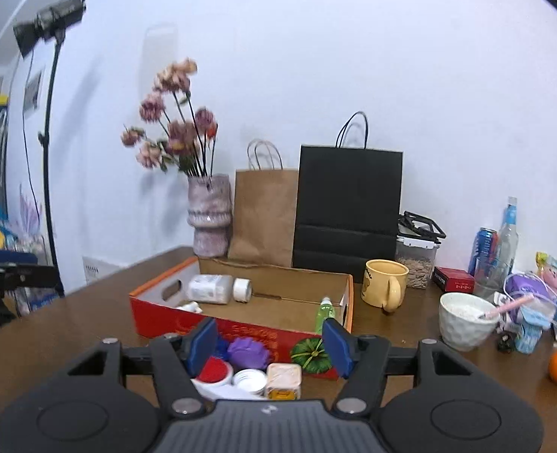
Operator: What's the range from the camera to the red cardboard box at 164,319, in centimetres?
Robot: 36.4 centimetres
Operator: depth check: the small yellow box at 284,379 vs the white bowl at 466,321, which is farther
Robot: the white bowl
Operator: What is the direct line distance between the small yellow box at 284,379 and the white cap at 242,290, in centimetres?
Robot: 25.5 centimetres
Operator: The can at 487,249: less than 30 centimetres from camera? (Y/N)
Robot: N
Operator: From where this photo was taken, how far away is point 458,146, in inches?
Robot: 24.5 inches
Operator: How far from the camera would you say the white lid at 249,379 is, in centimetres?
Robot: 29.6 centimetres
